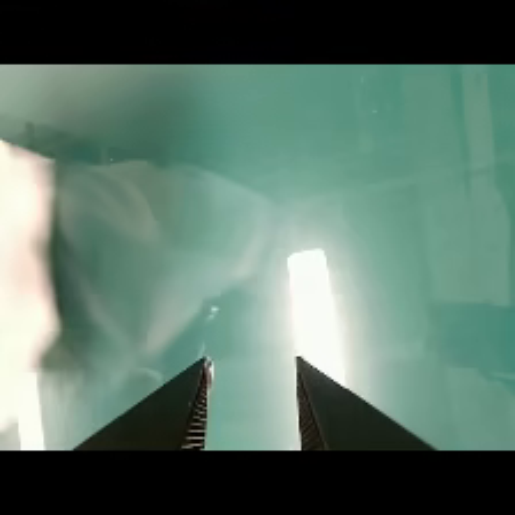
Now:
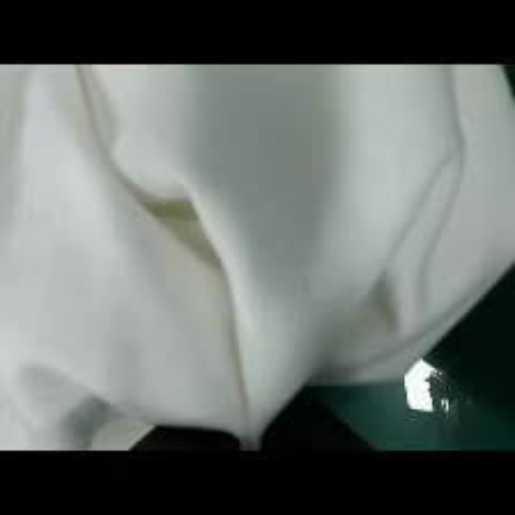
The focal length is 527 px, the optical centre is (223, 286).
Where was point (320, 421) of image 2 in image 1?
on the gripper
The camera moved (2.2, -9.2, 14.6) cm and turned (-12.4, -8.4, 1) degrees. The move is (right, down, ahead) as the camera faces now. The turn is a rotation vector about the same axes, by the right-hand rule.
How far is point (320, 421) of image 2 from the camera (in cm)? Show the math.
In image 1: it moves with the camera, so can't triangulate
Depth by eye ≈ 14.0 cm
